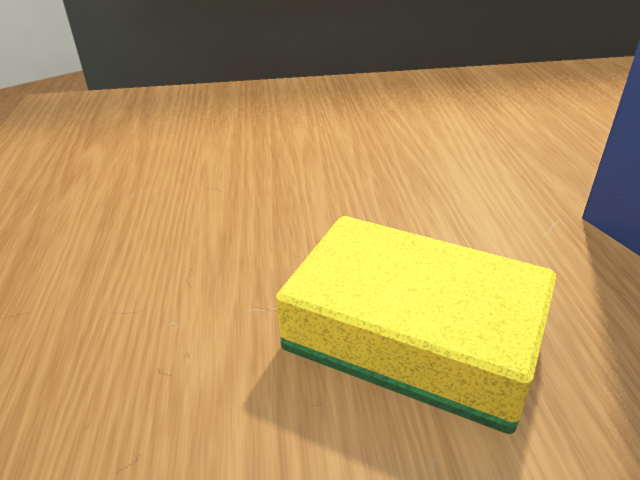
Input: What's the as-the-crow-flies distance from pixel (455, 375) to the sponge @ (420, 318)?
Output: About 23 mm.
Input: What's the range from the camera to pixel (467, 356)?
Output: About 178 mm.
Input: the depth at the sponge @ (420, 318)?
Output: About 192 mm.
